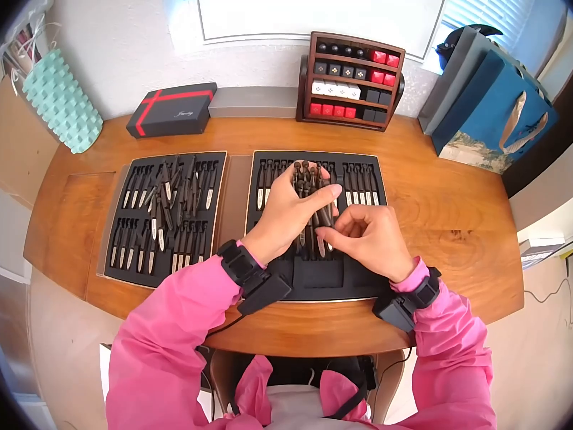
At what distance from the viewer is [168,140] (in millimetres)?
410

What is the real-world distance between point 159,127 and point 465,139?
0.645m

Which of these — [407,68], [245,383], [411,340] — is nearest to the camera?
[411,340]

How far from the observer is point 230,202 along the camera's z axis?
0.354 metres

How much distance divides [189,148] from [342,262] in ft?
1.163

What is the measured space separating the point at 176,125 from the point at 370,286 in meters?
0.453

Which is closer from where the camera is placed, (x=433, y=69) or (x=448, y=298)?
(x=448, y=298)

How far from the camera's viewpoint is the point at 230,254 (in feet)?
0.780

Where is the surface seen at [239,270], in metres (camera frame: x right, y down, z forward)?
(-0.052, 0.061, 0.236)

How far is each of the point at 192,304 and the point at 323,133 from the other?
373 mm

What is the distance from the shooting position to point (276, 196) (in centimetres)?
26.0

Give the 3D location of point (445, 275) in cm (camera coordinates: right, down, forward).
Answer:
(27.9, 10.9, 30.5)

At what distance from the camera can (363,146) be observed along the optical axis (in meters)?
0.403

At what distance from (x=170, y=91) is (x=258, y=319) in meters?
0.508

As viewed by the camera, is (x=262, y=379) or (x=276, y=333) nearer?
(x=276, y=333)

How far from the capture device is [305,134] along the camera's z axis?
0.413 metres

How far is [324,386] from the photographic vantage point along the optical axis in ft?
1.153

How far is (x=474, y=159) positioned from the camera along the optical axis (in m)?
0.374

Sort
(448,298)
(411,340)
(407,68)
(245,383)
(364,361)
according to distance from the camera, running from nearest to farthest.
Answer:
(448,298) → (411,340) → (407,68) → (245,383) → (364,361)

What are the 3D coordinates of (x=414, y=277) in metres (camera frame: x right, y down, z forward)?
(0.155, 0.077, 0.229)

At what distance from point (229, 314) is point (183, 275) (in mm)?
81

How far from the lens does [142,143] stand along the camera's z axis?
0.410 m

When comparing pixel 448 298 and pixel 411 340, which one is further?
pixel 411 340
